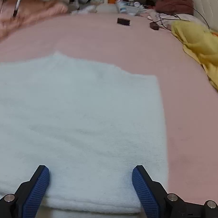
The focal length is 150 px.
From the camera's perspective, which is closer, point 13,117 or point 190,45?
point 13,117

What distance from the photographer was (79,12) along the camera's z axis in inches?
39.98

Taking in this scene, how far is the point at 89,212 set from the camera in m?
0.091

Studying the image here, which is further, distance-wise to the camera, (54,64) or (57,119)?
(54,64)

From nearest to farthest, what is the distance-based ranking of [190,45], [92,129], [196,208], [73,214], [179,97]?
[196,208], [73,214], [92,129], [179,97], [190,45]

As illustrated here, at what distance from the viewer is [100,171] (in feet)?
0.379

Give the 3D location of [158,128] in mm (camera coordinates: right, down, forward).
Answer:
(55, 20, 156)

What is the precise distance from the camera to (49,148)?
12.7 cm

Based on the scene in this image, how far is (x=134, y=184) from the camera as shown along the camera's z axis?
0.343ft

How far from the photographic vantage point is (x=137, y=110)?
0.563ft

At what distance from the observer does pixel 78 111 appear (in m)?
0.164

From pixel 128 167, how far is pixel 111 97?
0.093 meters

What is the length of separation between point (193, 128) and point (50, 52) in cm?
34.0

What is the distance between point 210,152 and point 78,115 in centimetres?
17.2

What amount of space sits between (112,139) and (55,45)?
1.141 ft

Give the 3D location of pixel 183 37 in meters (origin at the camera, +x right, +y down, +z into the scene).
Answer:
(0.332, -0.325, 0.532)

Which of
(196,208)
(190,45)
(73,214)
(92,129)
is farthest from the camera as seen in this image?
(190,45)

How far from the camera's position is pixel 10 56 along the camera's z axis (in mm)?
327

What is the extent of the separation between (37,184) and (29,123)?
0.085 metres

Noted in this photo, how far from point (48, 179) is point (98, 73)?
6.57 inches

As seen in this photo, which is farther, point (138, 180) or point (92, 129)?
point (92, 129)

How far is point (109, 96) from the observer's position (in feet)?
0.611

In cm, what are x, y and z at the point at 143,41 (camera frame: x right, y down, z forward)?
(11.7, -22.2, 44.1)
